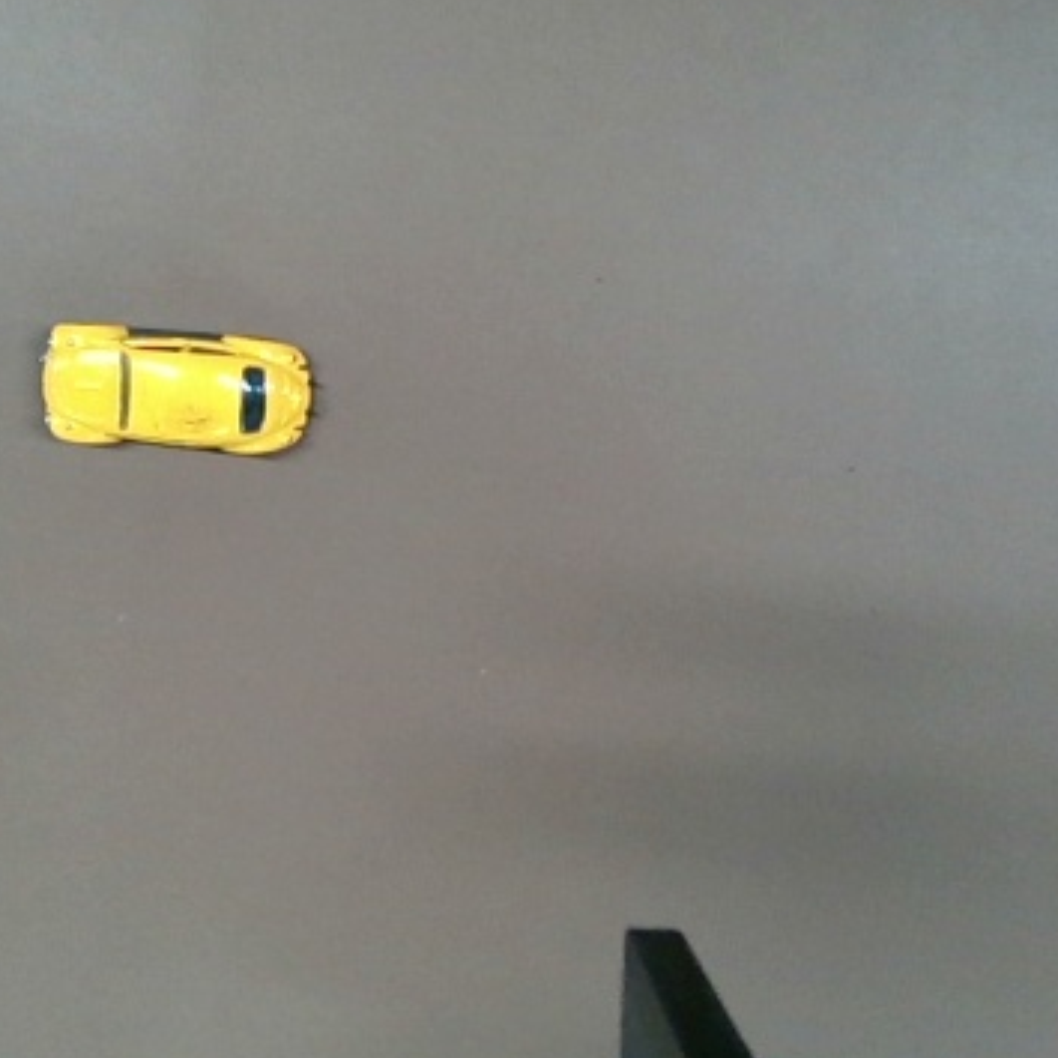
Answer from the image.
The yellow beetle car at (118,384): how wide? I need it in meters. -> ~0.043 meters
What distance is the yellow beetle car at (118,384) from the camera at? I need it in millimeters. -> ~448 millimeters
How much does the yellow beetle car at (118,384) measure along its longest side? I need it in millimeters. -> ~107 millimeters
